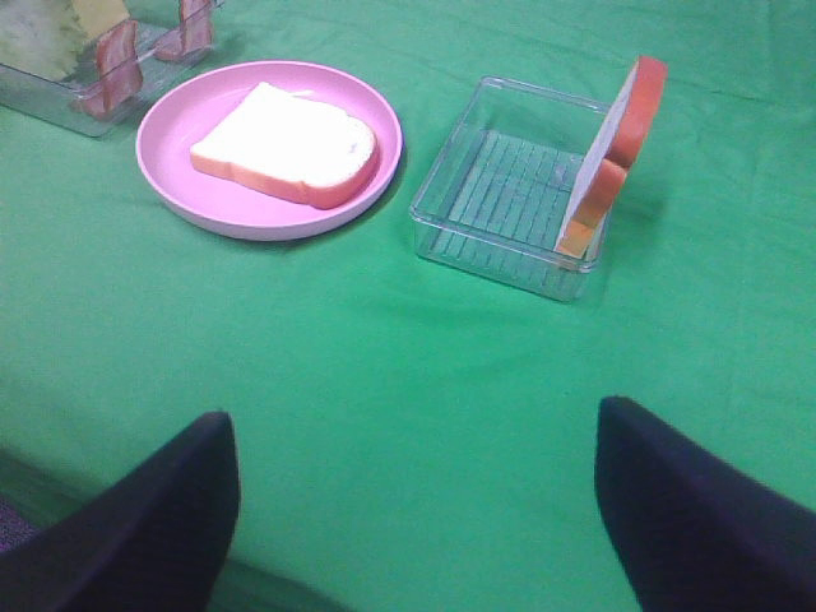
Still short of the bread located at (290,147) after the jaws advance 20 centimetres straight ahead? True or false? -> True.
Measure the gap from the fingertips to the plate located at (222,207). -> 40.3 centimetres.
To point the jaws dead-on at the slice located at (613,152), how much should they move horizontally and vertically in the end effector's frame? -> Right 13.4 centimetres and up 0.6 centimetres.
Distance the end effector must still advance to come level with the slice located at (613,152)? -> 29.7 centimetres.
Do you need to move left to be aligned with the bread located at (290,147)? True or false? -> True.
